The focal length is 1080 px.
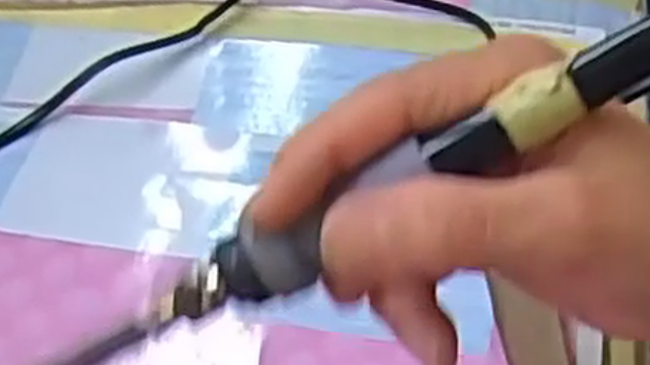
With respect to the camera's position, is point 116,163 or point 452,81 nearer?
point 452,81

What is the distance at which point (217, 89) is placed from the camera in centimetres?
44.3

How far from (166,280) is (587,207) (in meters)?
0.195

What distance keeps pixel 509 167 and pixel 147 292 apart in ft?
0.594

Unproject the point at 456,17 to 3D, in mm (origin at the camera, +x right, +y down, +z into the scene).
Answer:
(55, -69, 446)

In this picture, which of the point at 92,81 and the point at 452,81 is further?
the point at 92,81

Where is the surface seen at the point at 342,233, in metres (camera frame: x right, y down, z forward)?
(0.004, 0.011, 0.238)

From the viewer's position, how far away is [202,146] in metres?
0.427

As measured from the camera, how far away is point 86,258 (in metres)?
0.405

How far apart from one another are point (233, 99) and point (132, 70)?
45mm

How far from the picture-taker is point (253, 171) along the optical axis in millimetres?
416

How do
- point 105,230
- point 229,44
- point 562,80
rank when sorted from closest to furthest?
point 562,80
point 105,230
point 229,44

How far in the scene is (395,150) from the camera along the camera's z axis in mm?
250

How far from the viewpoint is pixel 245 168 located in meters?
0.417

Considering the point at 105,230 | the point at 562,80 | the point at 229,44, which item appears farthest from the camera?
the point at 229,44

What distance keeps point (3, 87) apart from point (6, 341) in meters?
0.122

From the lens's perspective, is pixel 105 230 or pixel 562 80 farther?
pixel 105 230

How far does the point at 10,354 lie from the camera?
1.263 feet

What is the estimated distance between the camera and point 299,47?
44.6cm

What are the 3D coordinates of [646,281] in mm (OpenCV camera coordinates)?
(75, 23, 250)

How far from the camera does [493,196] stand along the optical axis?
238 millimetres

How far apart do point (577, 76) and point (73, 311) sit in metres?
0.217

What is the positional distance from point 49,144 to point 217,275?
20.7 centimetres
